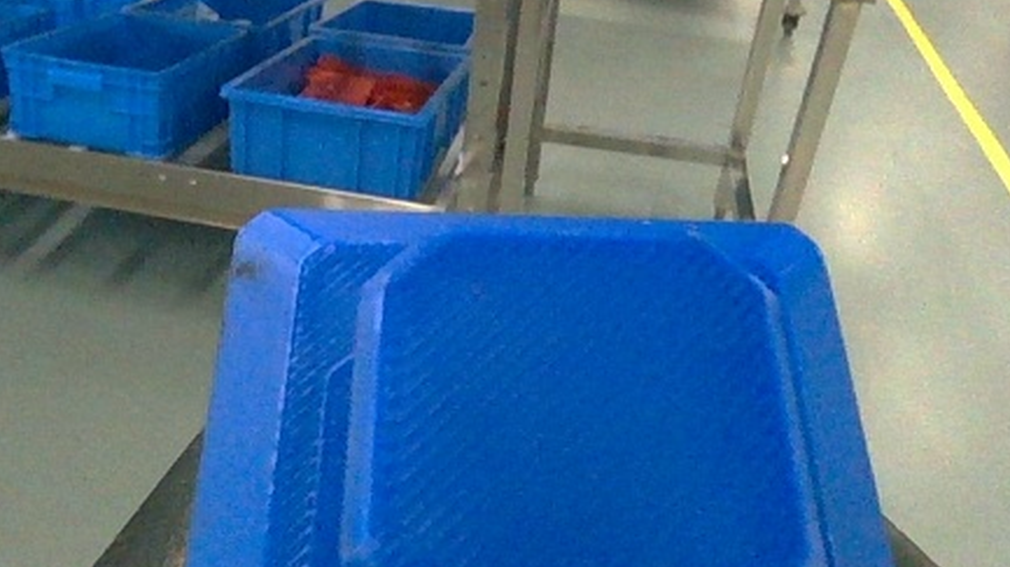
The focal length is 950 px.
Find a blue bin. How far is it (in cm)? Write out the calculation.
Location: (290, 136)
Opposite edges: (224, 94), (457, 128)
Size in the image = √((457 − 224)² + (128 − 94)²) = 235 px
True size ≈ 42.1 cm
Depth = focal length × true size ÷ size in the image = 950 × 42.1 ÷ 235 = 170.2 cm
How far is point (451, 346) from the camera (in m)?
0.07
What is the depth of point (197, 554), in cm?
6.6
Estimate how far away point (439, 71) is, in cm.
194.7
